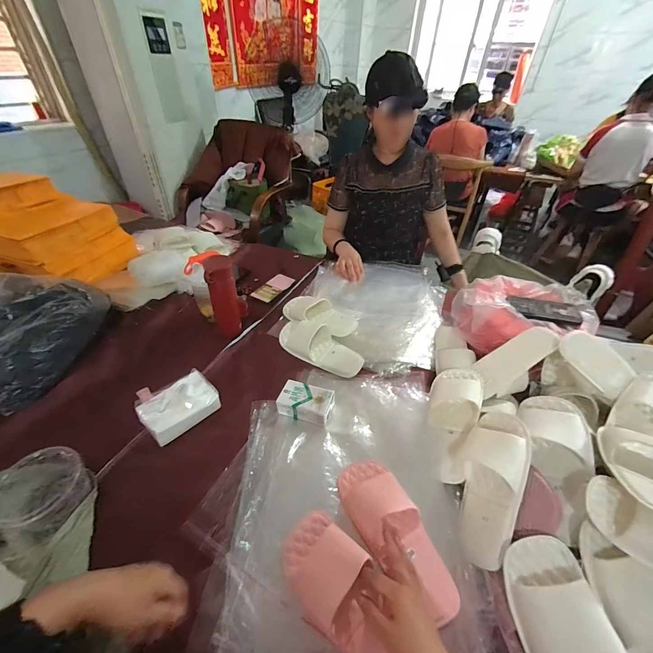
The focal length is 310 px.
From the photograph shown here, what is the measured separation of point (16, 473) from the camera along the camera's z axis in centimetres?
47.8

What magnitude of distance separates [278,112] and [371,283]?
200.6 centimetres

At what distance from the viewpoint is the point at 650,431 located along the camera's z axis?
0.562 m

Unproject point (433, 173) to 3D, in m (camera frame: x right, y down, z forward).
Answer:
(0.371, -0.531, 1.083)

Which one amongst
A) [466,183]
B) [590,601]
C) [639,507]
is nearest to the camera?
[590,601]

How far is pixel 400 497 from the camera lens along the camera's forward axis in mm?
492

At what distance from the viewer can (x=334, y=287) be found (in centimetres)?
97.7

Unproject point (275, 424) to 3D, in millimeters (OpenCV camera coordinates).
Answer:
(-104, 198, 632)

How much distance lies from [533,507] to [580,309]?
54.1 centimetres

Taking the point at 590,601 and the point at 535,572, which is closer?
the point at 590,601

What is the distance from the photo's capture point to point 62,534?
450 millimetres

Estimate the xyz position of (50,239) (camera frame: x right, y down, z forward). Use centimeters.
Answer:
(-77.1, -24.3, 87.1)

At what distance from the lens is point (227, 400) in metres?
0.680

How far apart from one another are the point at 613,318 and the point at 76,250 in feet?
6.073

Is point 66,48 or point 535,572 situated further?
point 66,48

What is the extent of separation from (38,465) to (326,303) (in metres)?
0.654

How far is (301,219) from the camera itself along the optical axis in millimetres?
2003

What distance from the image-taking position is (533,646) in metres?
0.372

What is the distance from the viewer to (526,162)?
2112 millimetres

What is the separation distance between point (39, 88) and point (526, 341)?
2.405 meters

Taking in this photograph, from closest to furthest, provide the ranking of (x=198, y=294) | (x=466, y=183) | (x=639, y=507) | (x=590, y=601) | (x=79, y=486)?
1. (x=590, y=601)
2. (x=639, y=507)
3. (x=79, y=486)
4. (x=198, y=294)
5. (x=466, y=183)

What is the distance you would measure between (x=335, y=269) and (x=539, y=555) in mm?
852
